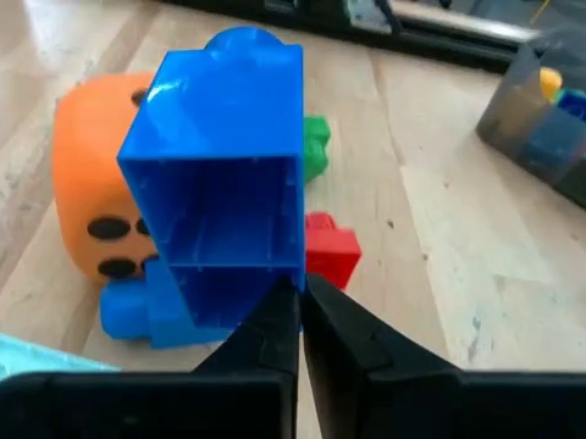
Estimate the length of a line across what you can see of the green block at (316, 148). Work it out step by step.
Actual size ~ 4.2 cm
Opposite edges: (316, 116), (317, 174)
Size in pixels = sqrt((317 - 316)**2 + (174 - 116)**2) = 58 px
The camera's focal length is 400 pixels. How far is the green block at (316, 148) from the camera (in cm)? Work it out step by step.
Depth = focal length * actual size / size in pixels = 400 * 4.2 / 58 = 29.0 cm
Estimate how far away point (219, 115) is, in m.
0.084
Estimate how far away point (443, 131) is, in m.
0.365
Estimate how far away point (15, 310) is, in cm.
18.7
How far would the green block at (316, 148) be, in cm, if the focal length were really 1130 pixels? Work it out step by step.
Depth = focal length * actual size / size in pixels = 1130 * 4.2 / 58 = 81.8 cm
